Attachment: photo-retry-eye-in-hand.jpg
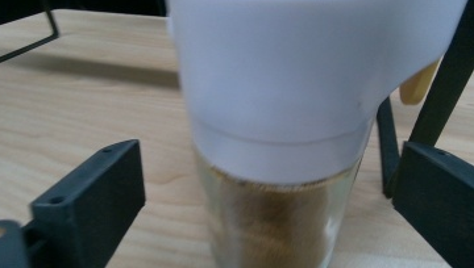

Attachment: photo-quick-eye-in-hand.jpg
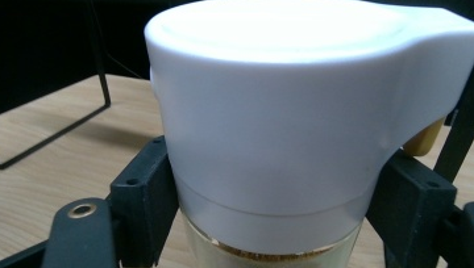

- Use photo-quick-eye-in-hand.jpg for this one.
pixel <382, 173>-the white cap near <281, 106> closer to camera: the white cap near <281, 106>
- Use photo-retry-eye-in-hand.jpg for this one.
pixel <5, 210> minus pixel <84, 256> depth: 3.9 inches
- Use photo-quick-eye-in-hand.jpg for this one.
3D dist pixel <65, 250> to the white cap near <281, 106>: 1.9 inches
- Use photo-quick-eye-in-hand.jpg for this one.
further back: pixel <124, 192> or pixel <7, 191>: pixel <7, 191>
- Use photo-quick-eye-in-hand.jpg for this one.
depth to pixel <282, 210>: 2.5 inches
